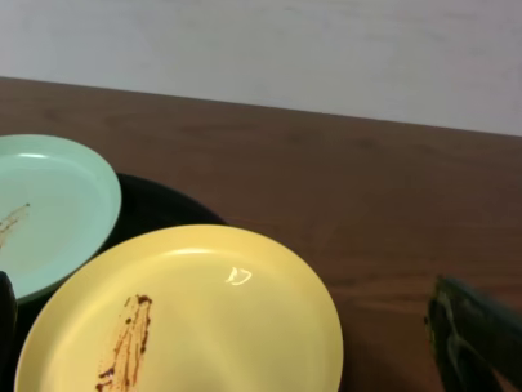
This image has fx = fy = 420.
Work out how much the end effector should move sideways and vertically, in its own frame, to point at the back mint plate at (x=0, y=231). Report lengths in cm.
It's 17.2 centimetres left and 11.9 centimetres down.
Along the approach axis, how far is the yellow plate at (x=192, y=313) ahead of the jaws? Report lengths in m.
Still 0.136 metres.
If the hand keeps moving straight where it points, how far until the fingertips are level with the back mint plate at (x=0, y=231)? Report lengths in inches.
8.0 inches in the pointing direction.
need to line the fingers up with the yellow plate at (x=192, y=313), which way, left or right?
The yellow plate at (x=192, y=313)? left.
